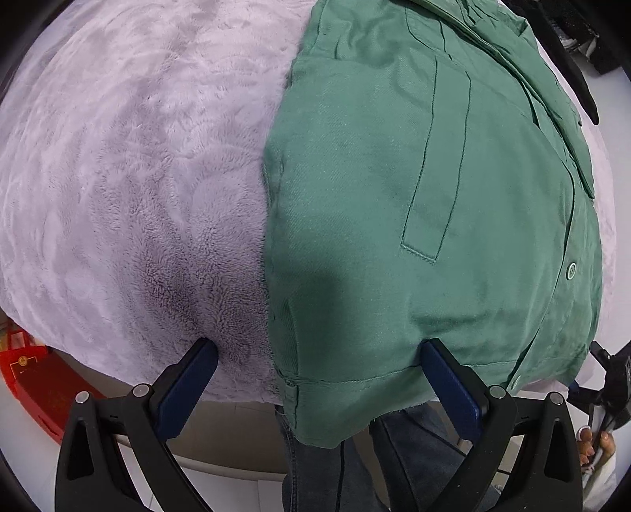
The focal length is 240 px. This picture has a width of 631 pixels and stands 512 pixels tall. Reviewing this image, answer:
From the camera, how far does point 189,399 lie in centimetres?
7.9

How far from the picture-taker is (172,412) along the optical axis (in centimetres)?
6.3

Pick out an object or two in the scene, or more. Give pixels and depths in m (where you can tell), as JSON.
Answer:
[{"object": "lilac fleece blanket", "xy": [130, 166]}, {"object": "red box", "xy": [28, 373]}, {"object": "green button-up shirt", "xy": [414, 205], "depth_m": 0.106}]

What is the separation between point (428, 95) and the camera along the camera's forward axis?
3.98 inches

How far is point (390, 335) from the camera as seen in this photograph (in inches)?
4.09

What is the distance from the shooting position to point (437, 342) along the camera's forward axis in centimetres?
10.5

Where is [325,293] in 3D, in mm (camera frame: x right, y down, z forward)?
(2, 10, 99)

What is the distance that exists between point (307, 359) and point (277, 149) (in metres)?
0.09

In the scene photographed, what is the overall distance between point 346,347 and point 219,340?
6.6 cm

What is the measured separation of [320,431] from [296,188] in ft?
0.40

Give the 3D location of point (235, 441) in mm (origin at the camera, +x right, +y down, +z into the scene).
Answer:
(-339, 700, 767)

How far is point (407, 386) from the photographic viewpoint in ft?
0.38

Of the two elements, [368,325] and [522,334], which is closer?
[368,325]

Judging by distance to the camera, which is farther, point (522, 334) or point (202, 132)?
point (522, 334)

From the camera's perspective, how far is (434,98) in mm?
102

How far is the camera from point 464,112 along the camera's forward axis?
0.350ft

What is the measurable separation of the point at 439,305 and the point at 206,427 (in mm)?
1003
